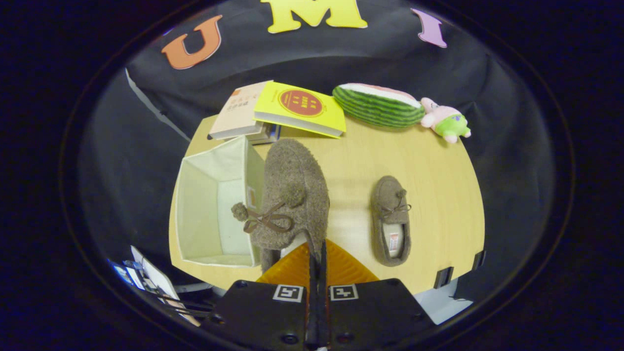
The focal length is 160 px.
A straight line from the open cream fabric storage box at (198, 205) to the watermelon-slice plush at (378, 105) would be 57.2 cm long.
The straight-line distance between the point at (193, 117) and the wooden table at (440, 195) is 121.2 cm.
Of the open cream fabric storage box at (198, 205) and the watermelon-slice plush at (378, 105), nearest the camera position is the open cream fabric storage box.
Looking through the camera, the wooden table at (440, 195) is about 35.2 cm away.
The picture puts the point at (418, 221) at a depth of 33.0 cm.
The picture puts the point at (193, 117) at a depth of 66.9 cm.
